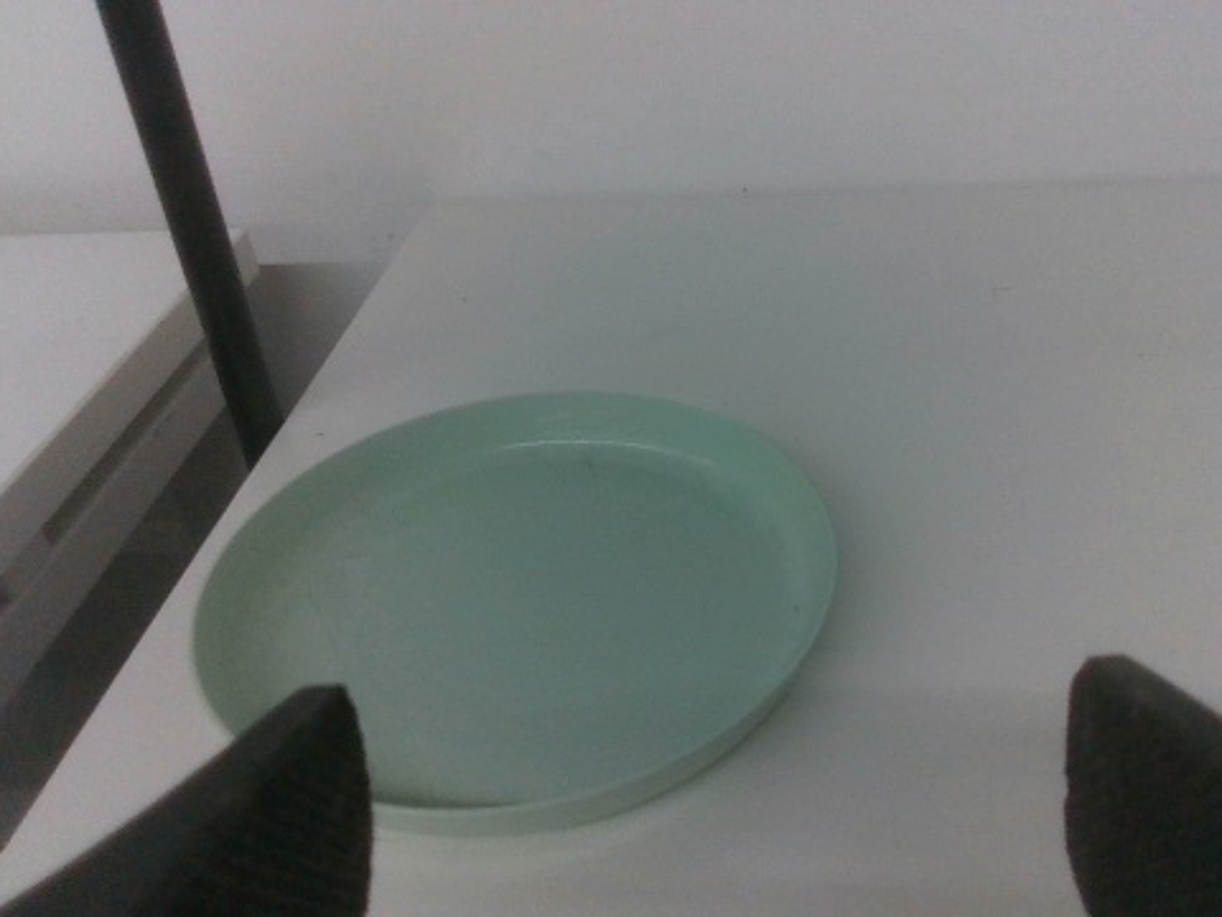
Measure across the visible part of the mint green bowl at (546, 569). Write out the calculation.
True size ~ 18.3 cm
Opposite edges: (194, 650), (834, 579)
Apparent size = sqrt((834 - 194)**2 + (650 - 579)**2) = 644 px
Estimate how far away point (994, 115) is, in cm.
58.4
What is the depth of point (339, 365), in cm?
50.1
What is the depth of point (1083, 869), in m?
0.12
